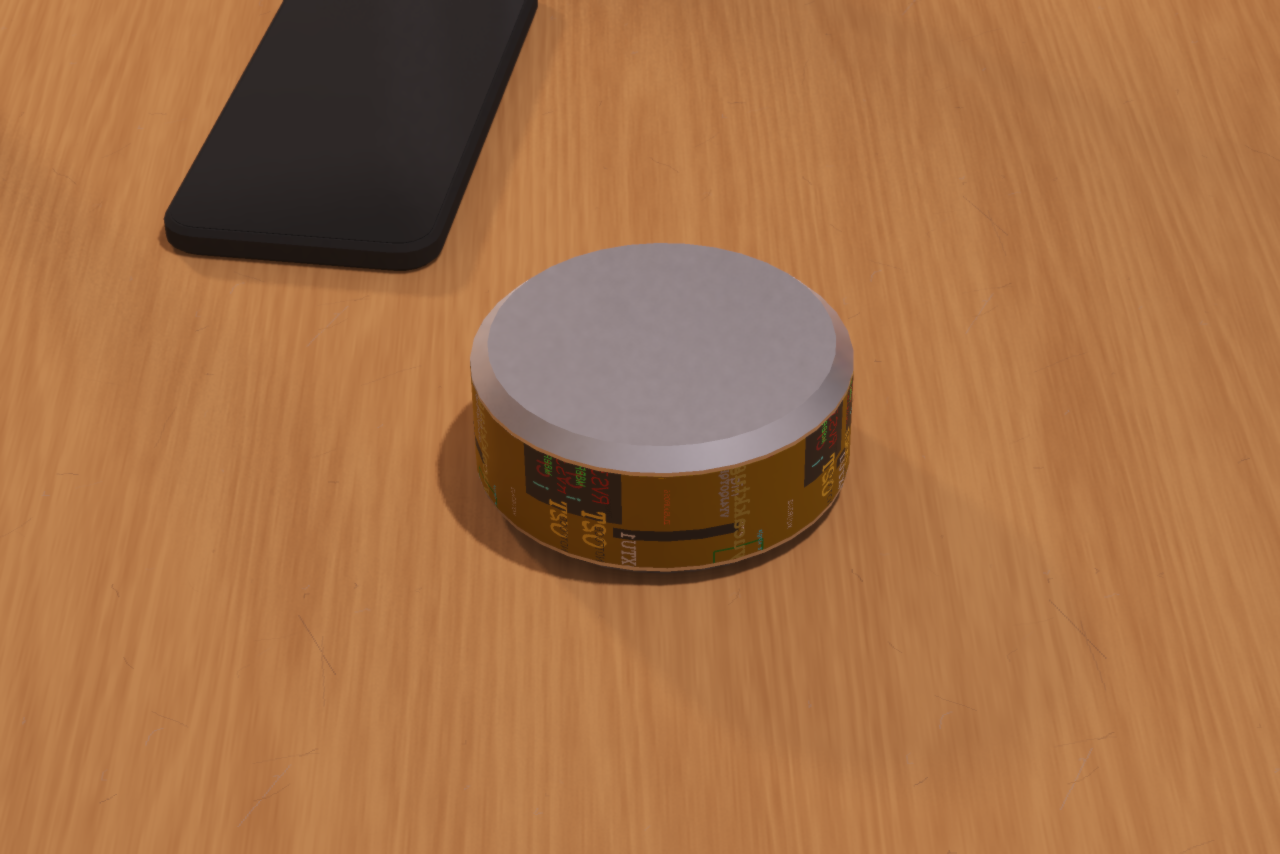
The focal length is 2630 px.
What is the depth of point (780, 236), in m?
0.676
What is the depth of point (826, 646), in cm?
55.2
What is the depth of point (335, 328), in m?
0.646
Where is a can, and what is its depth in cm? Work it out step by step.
Position in the image: (662, 407)
Edges: (473, 408), (851, 408)
Apparent size = 851 − 473 = 378 px
Real size ≈ 8.2 cm
Distance from the camera = focal length × real size / apparent size = 2630 × 8.2 / 378 = 57.1 cm
